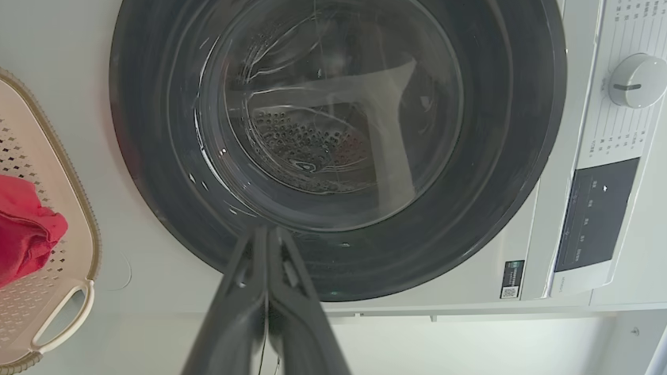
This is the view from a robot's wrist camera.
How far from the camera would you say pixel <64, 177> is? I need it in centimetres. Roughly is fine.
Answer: 41cm
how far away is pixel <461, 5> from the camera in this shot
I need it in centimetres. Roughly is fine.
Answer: 39cm
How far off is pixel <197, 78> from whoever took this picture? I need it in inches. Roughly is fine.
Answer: 16in
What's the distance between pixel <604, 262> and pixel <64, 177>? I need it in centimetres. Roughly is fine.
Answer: 67cm
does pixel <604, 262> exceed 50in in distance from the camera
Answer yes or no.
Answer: No
